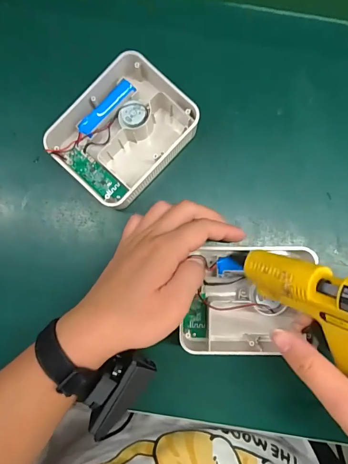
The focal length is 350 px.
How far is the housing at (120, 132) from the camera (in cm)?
34.8
